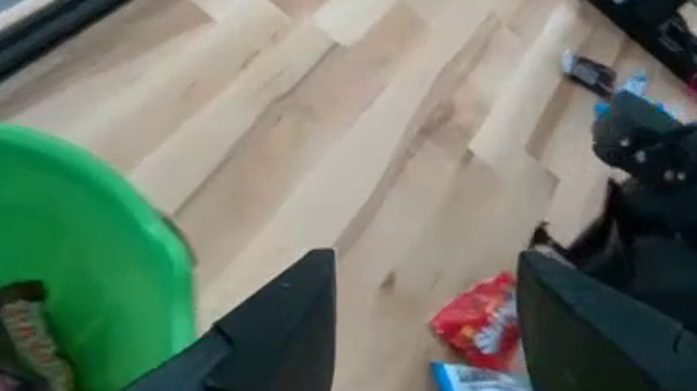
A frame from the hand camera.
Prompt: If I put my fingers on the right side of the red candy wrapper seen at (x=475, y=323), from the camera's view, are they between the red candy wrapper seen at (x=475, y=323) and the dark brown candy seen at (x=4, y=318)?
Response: no

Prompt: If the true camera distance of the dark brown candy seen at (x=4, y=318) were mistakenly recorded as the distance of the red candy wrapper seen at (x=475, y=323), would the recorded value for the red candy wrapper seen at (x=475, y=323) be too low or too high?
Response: too low

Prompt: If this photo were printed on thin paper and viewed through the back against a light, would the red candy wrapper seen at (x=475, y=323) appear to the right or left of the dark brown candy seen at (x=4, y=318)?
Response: left

